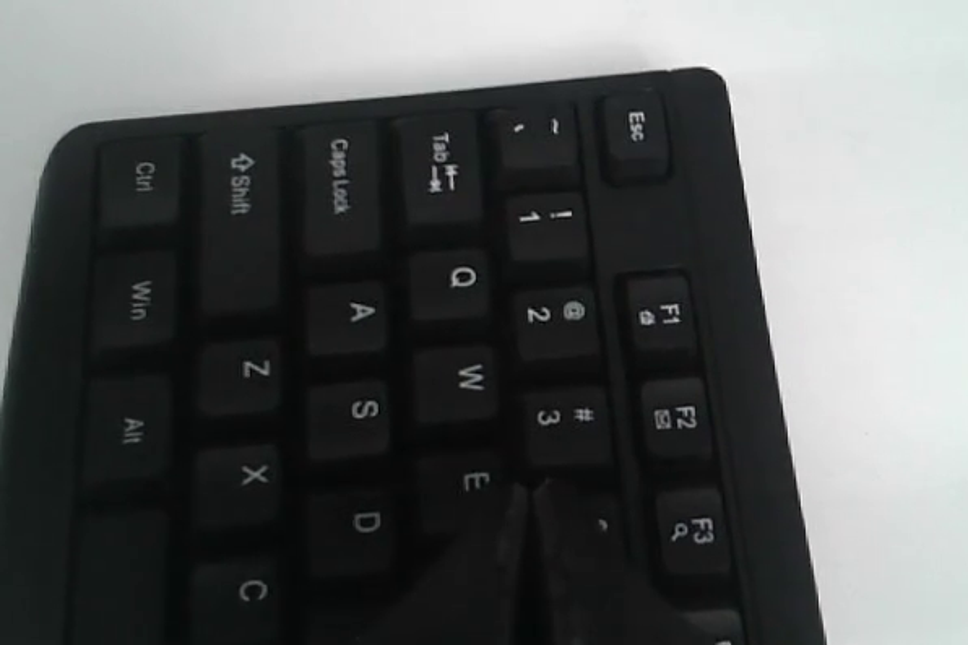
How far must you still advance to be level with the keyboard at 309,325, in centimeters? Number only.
3.8
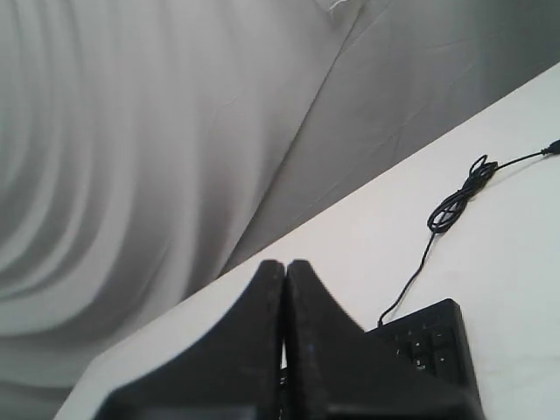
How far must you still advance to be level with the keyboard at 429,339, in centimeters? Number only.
16.6
